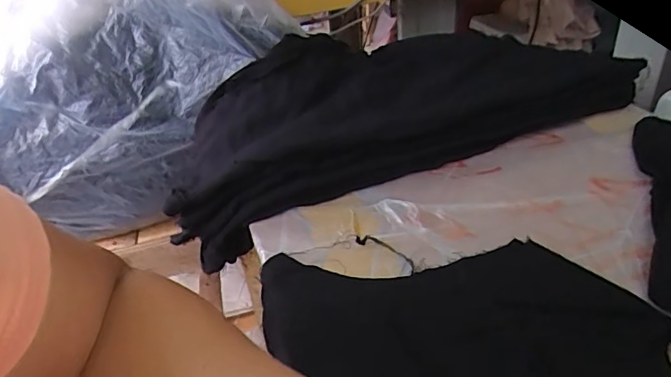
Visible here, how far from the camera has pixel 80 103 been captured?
699 mm

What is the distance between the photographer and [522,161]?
0.53 m

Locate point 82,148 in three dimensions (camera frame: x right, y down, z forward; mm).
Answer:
(-364, -57, 699)

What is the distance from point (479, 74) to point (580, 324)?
0.36m

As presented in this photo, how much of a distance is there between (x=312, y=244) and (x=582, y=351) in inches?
9.16

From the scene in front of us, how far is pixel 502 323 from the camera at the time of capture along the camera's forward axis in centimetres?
36.2

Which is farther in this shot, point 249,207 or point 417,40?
point 417,40

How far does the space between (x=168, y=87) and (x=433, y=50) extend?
39.8 centimetres

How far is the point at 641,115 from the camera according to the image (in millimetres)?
564

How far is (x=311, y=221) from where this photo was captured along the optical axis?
48.7 cm

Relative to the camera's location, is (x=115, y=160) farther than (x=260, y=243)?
Yes

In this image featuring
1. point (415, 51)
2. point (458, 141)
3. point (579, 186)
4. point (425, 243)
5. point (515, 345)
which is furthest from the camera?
point (415, 51)

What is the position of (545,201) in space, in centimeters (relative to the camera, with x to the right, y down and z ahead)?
(20.7, 1.3, 47.6)

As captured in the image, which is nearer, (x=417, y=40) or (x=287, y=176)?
(x=287, y=176)

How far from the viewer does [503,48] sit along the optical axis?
2.146 feet

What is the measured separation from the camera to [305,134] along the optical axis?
52.6 cm

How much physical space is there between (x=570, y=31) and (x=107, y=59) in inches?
41.10

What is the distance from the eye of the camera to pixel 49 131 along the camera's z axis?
27.20 inches

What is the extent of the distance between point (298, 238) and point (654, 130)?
1.330 feet

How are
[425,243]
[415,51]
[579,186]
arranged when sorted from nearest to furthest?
[425,243] → [579,186] → [415,51]

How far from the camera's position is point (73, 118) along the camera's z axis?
27.67 inches

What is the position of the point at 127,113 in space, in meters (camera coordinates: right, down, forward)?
(-0.304, -0.110, 0.709)

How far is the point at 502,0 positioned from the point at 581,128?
91.4 centimetres
